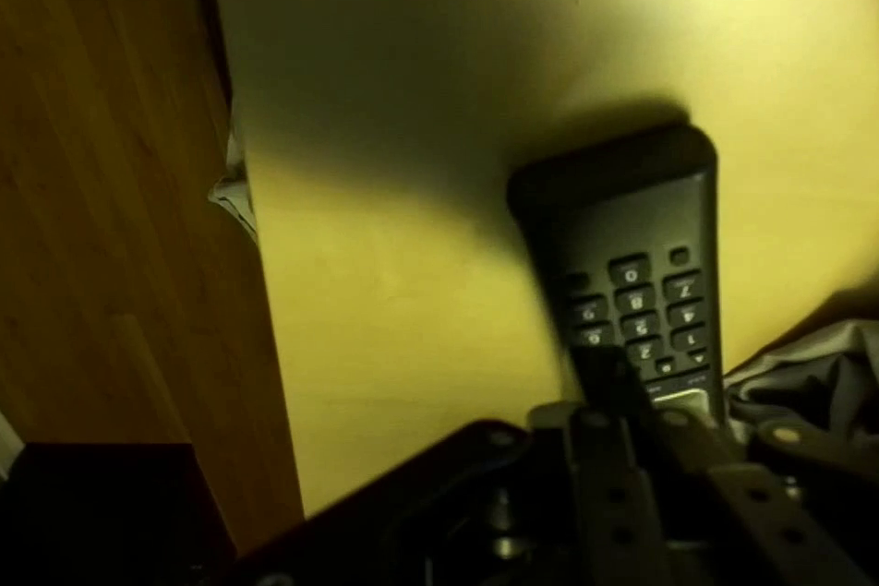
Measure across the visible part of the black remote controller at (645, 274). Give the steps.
Actual size ≈ 4.7 cm
Endpoints: (540, 278), (716, 272)
Size in pixels = √((716 - 540)² + (278 - 272)²) = 176 px
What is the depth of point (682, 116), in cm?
17.4
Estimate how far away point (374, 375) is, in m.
0.24
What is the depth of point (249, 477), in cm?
210.4
